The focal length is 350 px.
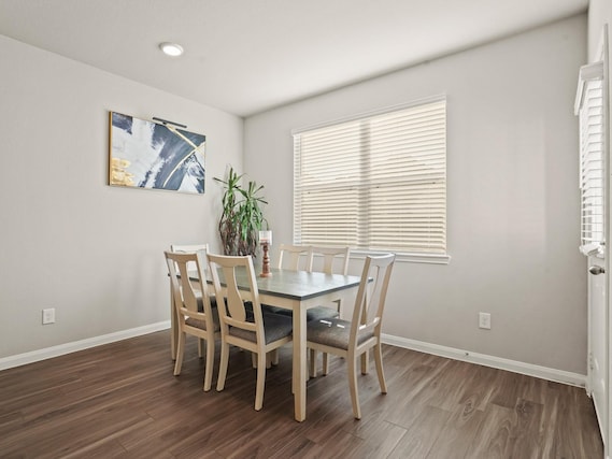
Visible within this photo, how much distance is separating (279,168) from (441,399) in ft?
10.3

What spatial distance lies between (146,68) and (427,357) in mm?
3737

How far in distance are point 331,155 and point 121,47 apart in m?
2.25

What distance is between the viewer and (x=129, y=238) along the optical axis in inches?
141

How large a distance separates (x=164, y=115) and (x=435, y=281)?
3.34 metres

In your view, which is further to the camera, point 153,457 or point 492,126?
point 492,126

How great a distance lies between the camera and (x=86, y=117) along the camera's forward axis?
10.7 ft

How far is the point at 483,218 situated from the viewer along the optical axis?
9.54ft

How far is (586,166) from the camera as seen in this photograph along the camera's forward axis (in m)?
2.06

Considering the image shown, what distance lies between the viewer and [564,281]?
8.38ft

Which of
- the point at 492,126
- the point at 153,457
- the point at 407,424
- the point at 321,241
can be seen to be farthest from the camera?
the point at 321,241

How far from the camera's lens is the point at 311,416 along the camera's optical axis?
2067 mm

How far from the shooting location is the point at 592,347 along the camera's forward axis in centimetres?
226

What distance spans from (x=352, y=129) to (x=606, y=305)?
9.18 feet

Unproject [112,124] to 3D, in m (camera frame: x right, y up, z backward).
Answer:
(-1.92, 1.04, -3.41)

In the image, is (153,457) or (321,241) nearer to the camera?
(153,457)

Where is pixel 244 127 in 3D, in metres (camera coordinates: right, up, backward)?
(-0.86, 1.43, -4.84)

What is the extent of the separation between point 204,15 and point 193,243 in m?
2.49

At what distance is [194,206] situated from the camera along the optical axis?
13.8 ft

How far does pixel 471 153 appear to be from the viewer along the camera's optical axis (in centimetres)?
297

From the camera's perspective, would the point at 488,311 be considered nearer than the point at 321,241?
Yes

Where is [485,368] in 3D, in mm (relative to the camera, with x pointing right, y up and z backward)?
(1436, -1110, -2805)

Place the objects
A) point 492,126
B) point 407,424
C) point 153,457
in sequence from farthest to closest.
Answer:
point 492,126 > point 407,424 > point 153,457
